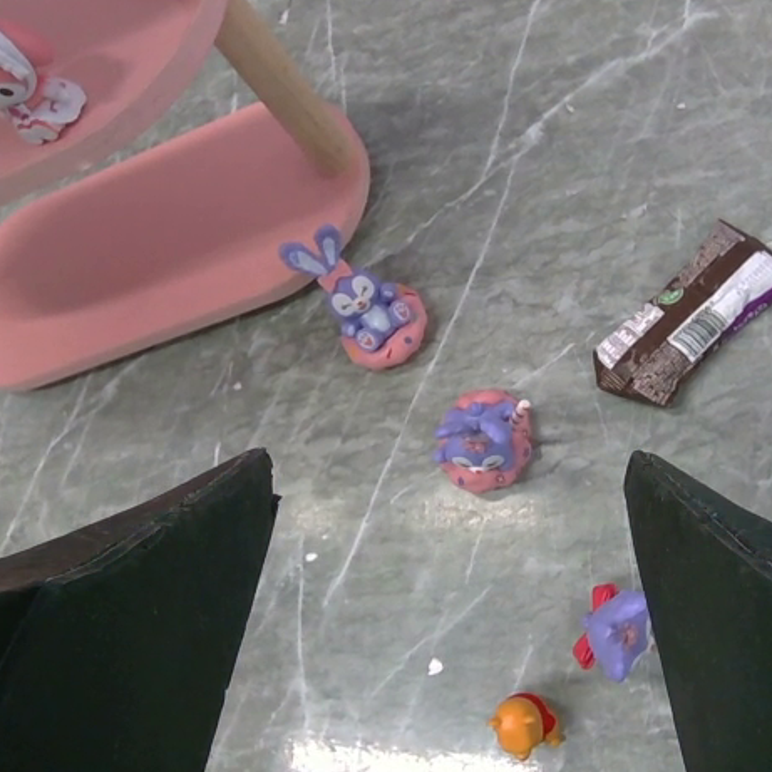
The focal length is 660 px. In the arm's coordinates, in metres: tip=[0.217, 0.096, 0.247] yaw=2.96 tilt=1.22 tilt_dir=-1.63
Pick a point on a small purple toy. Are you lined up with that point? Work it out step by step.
Small purple toy: at (617, 640)
Spot straight below the gripper: (603, 554)
Gap right in the picture ≈ 0.012 m
Gap up in the picture ≈ -0.043 m
Picture right, in the arm's axes = (cos(yaw), sin(yaw)) = (cos(2.96), sin(2.96)) = (-0.984, 0.181)
Picture up, in the arm's axes = (-sin(yaw), cos(yaw)) = (-0.181, -0.984)
Move = gap right * picture right + gap up * picture up = 0.012 * (-0.984, 0.181) + (-0.043) * (-0.181, -0.984) = (-0.004, 0.044) m
Target = tip + move = (0.217, 0.096) + (-0.004, 0.044) = (0.213, 0.140) m
Length of the move = sqrt((-0.004)^2 + 0.044^2) = 0.044 m
Lined up (within 0.02 m)? 0.044 >= 0.02, so no
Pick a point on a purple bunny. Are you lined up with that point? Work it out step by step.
Purple bunny: at (367, 305)
Spot straight below the gripper: (603, 554)
Gap right in the picture ≈ -0.139 m
Gap up in the picture ≈ 0.157 m
Picture right, in the arm's axes = (cos(yaw), sin(yaw)) = (cos(2.96), sin(2.96)) = (-0.984, 0.181)
Picture up, in the arm's axes = (-sin(yaw), cos(yaw)) = (-0.181, -0.984)
Move = gap right * picture right + gap up * picture up = -0.139 * (-0.984, 0.181) + 0.157 * (-0.181, -0.984) = (0.108, -0.180) m
Target = tip + move = (0.217, 0.096) + (0.108, -0.180) = (0.325, -0.084) m
Length of the move = sqrt(0.108^2 + (-0.180)^2) = 0.210 m
Lined up (within 0.02 m)? 0.210 >= 0.02, so no
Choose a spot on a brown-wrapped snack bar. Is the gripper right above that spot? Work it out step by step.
Brown-wrapped snack bar: at (735, 277)
Spot straight below the gripper: (603, 554)
Gap right in the picture ≈ 0.086 m
Gap up in the picture ≈ 0.151 m
Picture right, in the arm's axes = (cos(yaw), sin(yaw)) = (cos(2.96), sin(2.96)) = (-0.984, 0.181)
Picture up, in the arm's axes = (-sin(yaw), cos(yaw)) = (-0.181, -0.984)
Move = gap right * picture right + gap up * picture up = 0.086 * (-0.984, 0.181) + 0.151 * (-0.181, -0.984) = (-0.112, -0.133) m
Target = tip + move = (0.217, 0.096) + (-0.112, -0.133) = (0.105, -0.037) m
Length of the move = sqrt((-0.112)^2 + (-0.133)^2) = 0.174 m
Lined up (within 0.02 m)? 0.174 >= 0.02, so no
